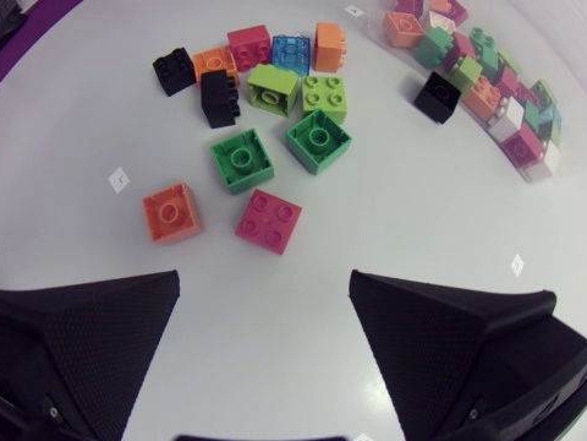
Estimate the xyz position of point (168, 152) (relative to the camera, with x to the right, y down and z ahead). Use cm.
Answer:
(-9.5, -5.2, 19.3)

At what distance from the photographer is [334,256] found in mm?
184

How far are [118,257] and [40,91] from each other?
25.6cm

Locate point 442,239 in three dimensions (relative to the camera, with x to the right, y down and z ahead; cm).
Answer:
(11.2, 1.5, 18.9)

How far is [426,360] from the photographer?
2.31 inches

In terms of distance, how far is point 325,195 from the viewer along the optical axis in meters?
0.19

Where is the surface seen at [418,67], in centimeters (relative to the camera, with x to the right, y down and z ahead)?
(12.2, -14.0, 21.4)

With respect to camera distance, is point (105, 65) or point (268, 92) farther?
point (105, 65)

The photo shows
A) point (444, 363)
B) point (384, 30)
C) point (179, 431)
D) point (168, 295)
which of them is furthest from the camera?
point (384, 30)

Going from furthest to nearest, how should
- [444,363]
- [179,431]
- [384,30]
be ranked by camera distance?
[384,30] → [179,431] → [444,363]

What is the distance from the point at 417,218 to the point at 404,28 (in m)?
0.16

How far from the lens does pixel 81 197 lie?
184mm

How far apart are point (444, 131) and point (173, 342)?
27.0 centimetres

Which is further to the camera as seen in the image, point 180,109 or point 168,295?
point 180,109

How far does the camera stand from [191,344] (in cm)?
17.0

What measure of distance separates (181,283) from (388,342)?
14.5 cm

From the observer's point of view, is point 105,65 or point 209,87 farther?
point 105,65

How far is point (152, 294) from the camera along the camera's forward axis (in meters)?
0.08

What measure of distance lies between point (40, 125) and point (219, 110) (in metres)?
0.23

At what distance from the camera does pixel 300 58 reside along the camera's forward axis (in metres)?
0.19

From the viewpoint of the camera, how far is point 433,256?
0.19m

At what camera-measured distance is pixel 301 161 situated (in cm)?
19.0

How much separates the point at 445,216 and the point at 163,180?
0.22 metres
